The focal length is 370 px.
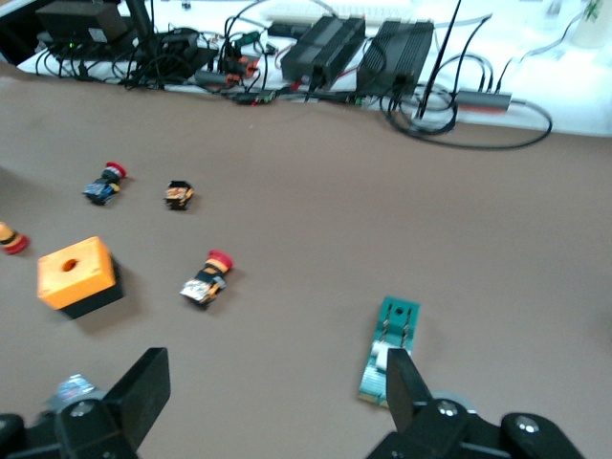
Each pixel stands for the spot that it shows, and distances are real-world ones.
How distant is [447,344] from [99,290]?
17.66 inches

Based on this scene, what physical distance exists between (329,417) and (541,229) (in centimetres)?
38.8

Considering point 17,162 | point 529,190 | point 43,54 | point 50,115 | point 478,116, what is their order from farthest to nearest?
point 43,54 → point 50,115 → point 17,162 → point 478,116 → point 529,190

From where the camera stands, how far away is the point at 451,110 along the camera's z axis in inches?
28.15

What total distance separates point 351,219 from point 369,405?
0.270 metres

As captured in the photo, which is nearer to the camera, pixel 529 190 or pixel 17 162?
pixel 529 190

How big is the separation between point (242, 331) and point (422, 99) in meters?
0.556

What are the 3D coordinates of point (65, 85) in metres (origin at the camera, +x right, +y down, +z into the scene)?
(-0.647, -0.395, 0.977)

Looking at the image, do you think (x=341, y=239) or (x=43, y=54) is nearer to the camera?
(x=341, y=239)

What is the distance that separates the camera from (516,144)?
0.634m

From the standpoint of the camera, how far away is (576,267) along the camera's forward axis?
47.7 centimetres

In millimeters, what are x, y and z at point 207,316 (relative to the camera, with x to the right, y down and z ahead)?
(-133, 109, 490)

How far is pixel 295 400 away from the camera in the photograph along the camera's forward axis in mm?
411

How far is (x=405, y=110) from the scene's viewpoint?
2.387ft

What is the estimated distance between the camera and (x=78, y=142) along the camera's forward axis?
2.613ft

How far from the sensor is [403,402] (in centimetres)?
12.5

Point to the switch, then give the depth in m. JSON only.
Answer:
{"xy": [399, 316], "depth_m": 0.410}

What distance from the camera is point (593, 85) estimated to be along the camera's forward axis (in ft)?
2.420
